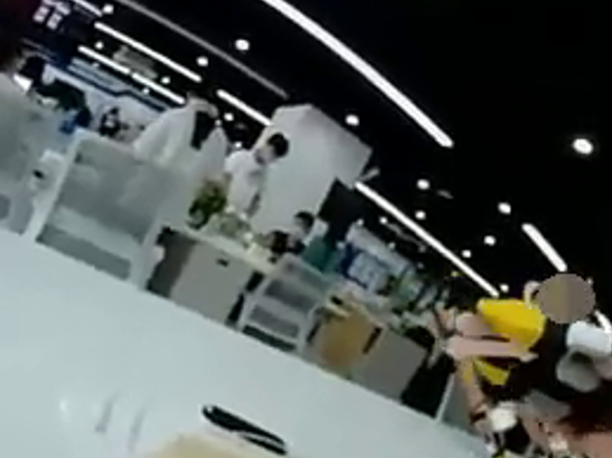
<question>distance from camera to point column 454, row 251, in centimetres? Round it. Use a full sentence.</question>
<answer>In this image, the depth of point column 454, row 251 is roughly 552cm.</answer>
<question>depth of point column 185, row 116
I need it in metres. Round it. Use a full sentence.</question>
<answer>The camera is separated from point column 185, row 116 by 2.33m.</answer>
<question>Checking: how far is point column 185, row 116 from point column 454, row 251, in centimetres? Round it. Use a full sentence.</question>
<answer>Measured in 3D, the distance from point column 185, row 116 to point column 454, row 251 is 397cm.</answer>
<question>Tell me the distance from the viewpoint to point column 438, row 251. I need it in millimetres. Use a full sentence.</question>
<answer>The depth of point column 438, row 251 is 5582mm.</answer>
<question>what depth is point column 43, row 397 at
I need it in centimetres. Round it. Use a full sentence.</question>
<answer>Looking through the camera, point column 43, row 397 is about 40cm away.</answer>
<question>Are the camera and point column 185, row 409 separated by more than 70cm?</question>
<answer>Nope</answer>
